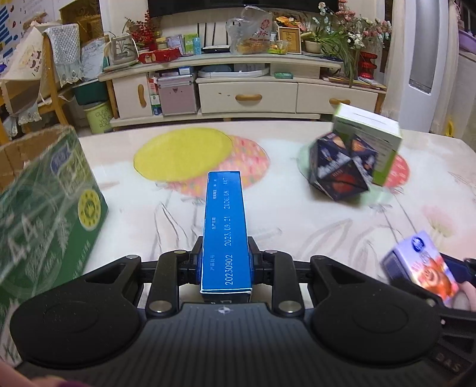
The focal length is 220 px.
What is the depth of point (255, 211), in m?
0.204
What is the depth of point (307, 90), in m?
1.069
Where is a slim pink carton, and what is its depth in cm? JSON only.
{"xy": [402, 260], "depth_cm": 12.5}
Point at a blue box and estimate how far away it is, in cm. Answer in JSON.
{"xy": [227, 269], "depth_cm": 10.4}
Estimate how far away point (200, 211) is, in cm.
20.5
